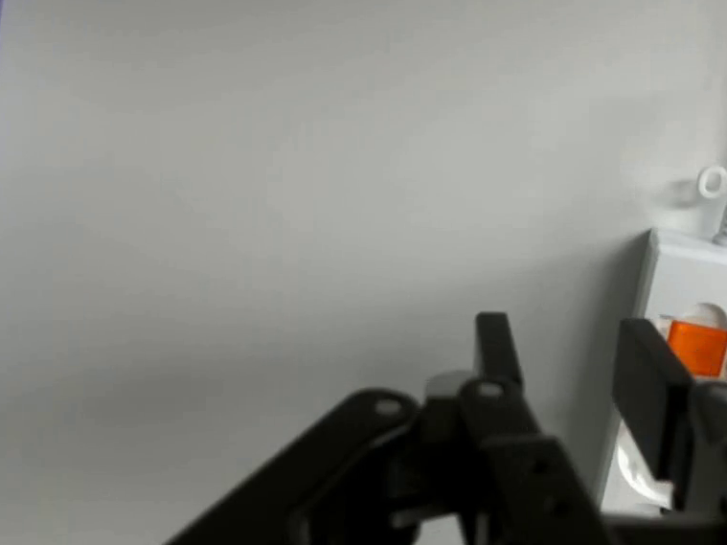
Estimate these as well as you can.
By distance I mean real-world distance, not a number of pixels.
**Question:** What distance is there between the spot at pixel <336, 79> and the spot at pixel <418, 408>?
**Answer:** 232 millimeters

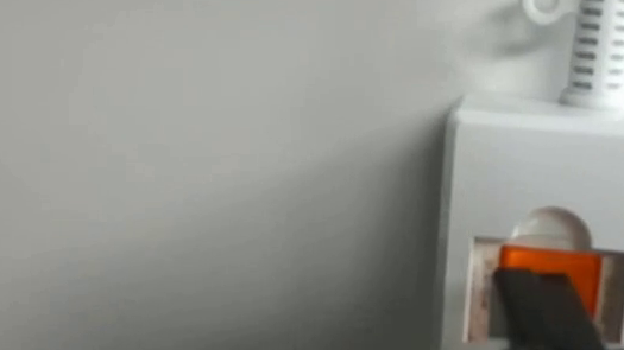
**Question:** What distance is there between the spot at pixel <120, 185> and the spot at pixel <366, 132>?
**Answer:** 74 millimeters

